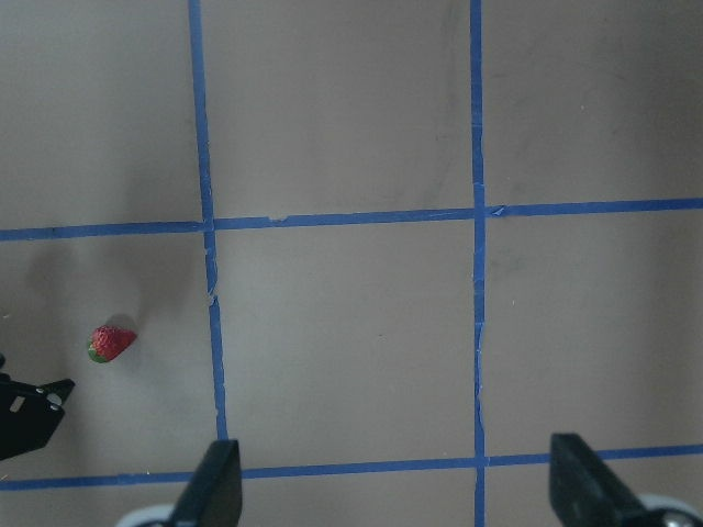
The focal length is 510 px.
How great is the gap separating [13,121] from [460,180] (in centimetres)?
39.0

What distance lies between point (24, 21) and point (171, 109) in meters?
0.14

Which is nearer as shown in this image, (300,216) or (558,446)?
(558,446)

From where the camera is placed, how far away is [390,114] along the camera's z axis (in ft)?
1.46

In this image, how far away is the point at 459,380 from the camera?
0.48m

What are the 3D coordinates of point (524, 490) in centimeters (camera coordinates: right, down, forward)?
(16.6, 21.8, 49.3)

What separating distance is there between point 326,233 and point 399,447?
214 millimetres

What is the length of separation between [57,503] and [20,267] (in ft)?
0.74

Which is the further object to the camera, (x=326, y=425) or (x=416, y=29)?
(x=326, y=425)

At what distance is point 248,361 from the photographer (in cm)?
46.8

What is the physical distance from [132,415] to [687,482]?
537mm

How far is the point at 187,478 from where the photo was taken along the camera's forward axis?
482 mm

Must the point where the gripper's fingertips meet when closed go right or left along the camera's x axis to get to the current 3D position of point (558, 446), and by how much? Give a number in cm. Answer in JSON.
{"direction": "right", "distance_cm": 4.4}

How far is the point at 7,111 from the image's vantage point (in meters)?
0.43

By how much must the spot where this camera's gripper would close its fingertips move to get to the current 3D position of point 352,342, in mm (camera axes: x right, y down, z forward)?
(-13, 13, 308)

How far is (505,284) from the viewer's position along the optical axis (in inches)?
18.33

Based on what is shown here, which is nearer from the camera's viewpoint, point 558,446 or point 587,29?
point 558,446

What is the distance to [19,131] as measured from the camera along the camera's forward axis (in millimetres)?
437

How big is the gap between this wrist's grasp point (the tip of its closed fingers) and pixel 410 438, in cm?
34.2

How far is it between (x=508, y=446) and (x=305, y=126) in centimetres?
35.1

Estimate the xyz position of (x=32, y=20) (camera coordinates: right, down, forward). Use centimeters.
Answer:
(-26.9, -20.6, 42.5)

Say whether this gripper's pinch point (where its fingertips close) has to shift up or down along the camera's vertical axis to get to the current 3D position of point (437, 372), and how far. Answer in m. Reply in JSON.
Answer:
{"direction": "down", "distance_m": 0.042}

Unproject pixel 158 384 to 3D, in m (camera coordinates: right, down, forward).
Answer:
(-0.179, 0.110, 0.469)

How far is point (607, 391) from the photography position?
1.581ft

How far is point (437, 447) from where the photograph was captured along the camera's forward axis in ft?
1.59
